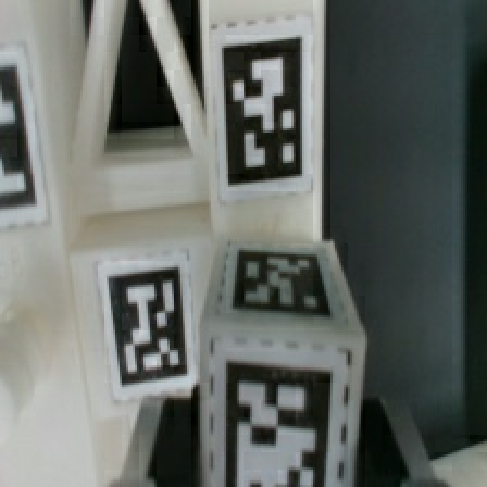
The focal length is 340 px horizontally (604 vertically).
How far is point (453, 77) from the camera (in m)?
0.19
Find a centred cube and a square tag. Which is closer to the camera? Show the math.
Centred cube: pixel (283, 338), depth ≈ 6.6 cm
Square tag: pixel (261, 70), depth ≈ 8.7 cm
Comparison: 6.6 < 8.7
Answer: centred cube
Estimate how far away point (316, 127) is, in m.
0.09
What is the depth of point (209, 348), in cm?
6.6
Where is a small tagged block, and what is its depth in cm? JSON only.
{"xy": [22, 194], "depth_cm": 9.0}
